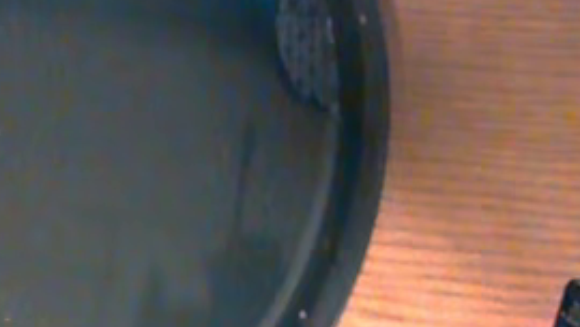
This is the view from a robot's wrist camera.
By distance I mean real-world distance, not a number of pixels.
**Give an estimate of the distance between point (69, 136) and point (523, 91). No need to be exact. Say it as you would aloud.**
one hundred seventy-six millimetres

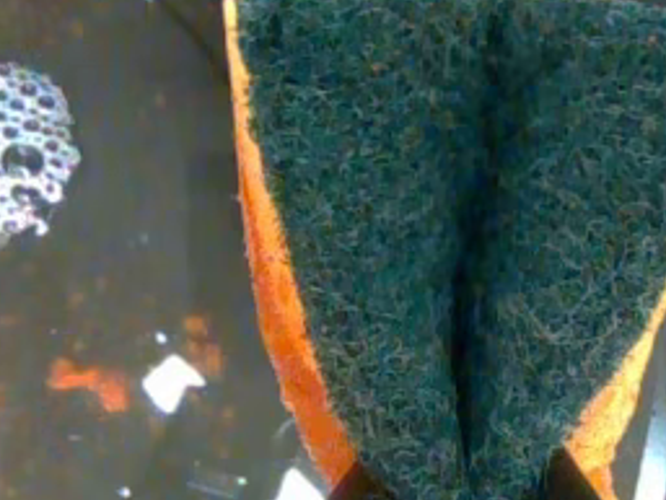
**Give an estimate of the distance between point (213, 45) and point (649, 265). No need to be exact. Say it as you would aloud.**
seventy-six millimetres

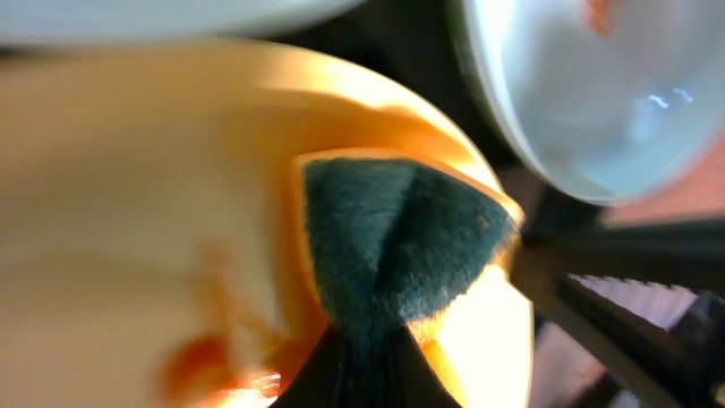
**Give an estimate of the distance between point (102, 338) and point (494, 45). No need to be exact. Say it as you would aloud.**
one hundred thirty-one millimetres

